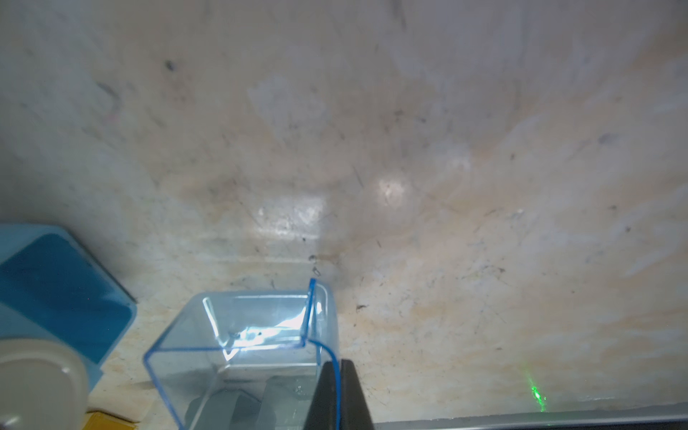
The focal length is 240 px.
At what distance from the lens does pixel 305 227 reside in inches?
3.43

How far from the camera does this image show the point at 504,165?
6.9 centimetres

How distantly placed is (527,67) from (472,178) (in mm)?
27

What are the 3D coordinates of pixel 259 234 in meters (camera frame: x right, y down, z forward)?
(-0.030, 0.004, 0.091)

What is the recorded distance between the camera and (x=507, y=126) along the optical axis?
2.46 inches

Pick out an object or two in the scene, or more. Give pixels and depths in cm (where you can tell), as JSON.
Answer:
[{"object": "sharpener", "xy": [55, 282], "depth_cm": 10.1}, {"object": "clear blue tray", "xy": [242, 335]}]

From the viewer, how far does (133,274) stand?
4.32 inches

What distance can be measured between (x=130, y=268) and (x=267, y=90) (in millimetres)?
101

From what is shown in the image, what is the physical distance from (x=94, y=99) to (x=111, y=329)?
0.097 m

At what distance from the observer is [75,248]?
9.6 centimetres

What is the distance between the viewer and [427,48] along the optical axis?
54mm

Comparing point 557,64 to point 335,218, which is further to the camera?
point 335,218

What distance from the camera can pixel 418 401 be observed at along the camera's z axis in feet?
0.615

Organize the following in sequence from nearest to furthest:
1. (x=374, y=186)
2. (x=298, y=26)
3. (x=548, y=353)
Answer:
(x=298, y=26)
(x=374, y=186)
(x=548, y=353)

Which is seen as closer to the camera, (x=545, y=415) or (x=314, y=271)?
(x=314, y=271)

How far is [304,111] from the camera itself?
0.063 metres

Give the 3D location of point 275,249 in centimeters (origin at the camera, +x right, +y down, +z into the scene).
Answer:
(-2.5, 1.0, 9.5)

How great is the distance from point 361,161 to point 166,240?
0.082 meters
